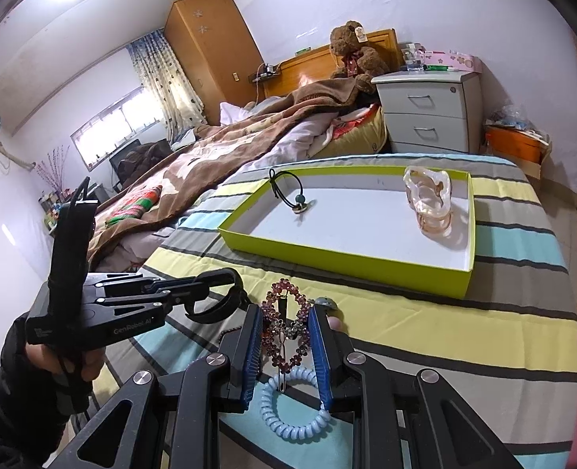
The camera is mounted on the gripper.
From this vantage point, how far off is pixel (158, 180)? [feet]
4.5
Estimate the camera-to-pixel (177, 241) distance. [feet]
1.3
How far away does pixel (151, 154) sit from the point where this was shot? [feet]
7.1
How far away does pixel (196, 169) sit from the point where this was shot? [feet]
3.0
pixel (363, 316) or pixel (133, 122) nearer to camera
pixel (363, 316)
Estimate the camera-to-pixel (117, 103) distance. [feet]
6.5
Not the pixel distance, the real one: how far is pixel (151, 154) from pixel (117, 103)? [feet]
3.0
